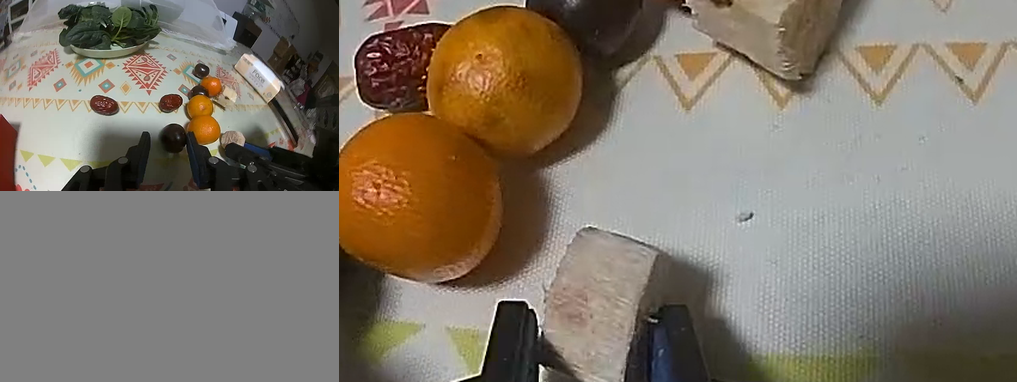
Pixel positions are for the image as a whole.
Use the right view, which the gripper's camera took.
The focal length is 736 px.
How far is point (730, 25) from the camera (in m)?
0.145
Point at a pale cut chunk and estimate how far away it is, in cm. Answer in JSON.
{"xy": [599, 302], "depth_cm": 11.5}
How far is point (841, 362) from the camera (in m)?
0.117
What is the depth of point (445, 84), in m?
0.150
